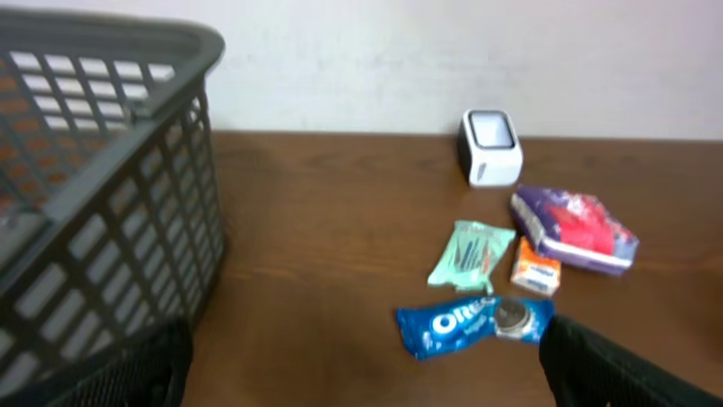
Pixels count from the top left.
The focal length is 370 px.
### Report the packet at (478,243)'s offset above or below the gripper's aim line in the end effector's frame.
192 mm down

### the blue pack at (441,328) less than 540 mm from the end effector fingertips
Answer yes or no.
Yes

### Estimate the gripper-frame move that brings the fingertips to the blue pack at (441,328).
86 mm to the right, 232 mm down, 236 mm forward

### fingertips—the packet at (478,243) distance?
426 mm

